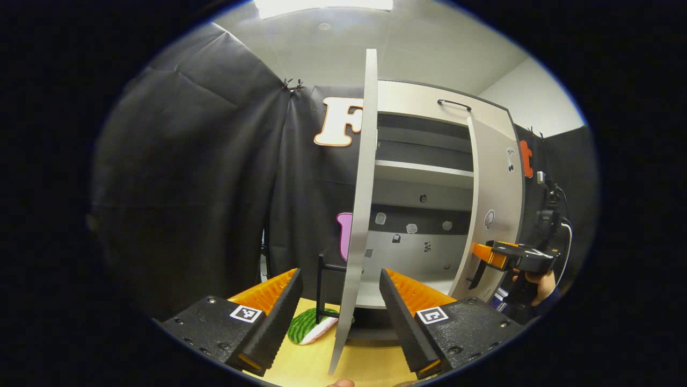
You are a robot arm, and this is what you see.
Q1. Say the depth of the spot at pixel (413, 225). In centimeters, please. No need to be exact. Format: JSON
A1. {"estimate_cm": 66}

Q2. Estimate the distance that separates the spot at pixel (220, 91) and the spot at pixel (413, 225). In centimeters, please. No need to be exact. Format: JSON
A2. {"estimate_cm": 91}

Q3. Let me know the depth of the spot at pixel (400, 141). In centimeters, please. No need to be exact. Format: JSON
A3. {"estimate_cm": 66}

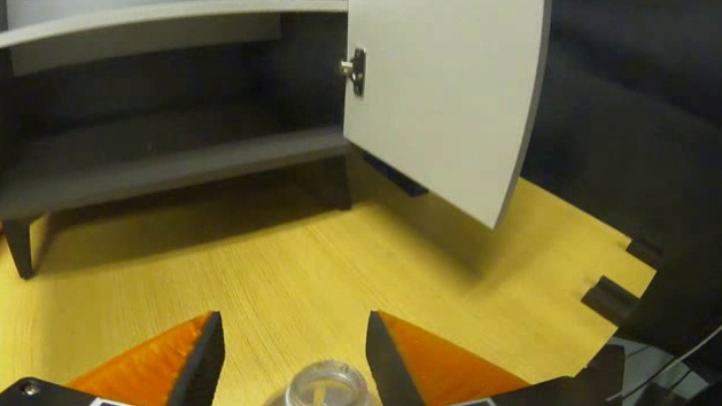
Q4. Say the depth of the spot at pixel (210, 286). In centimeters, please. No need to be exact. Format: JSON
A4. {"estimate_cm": 36}

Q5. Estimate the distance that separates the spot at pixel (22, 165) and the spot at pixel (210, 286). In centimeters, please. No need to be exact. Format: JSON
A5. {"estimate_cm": 31}

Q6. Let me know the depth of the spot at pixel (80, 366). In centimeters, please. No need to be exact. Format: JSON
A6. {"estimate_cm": 23}

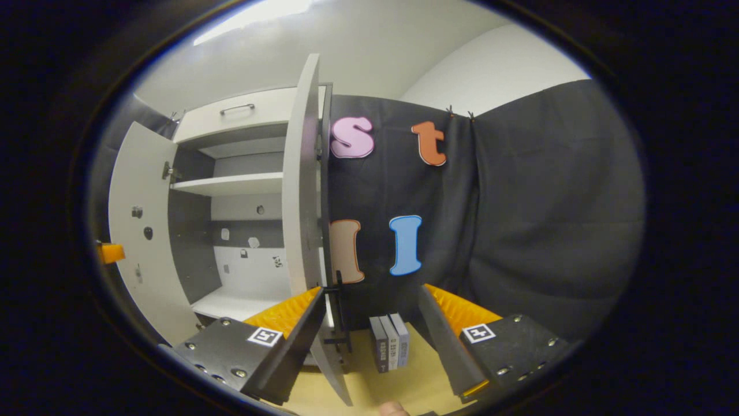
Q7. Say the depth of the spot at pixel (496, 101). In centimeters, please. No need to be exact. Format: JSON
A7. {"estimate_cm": 74}

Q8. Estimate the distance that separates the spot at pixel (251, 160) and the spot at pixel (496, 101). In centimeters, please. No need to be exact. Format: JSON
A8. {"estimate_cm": 139}

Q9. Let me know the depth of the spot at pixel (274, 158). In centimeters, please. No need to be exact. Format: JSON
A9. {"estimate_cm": 60}

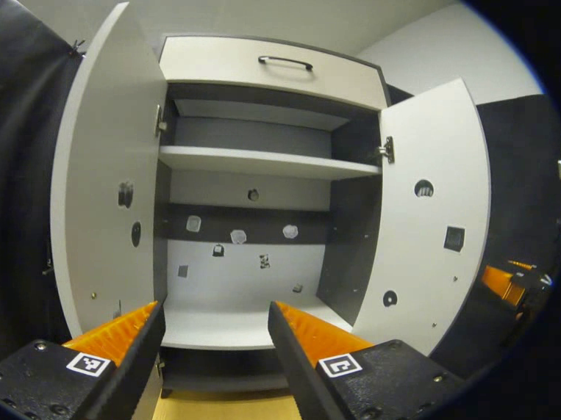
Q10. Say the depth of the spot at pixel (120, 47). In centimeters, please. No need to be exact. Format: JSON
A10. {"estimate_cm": 14}

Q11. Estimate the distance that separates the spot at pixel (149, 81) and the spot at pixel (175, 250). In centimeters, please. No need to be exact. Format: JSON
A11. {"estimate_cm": 55}

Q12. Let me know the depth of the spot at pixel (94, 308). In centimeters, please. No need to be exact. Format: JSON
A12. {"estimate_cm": 15}

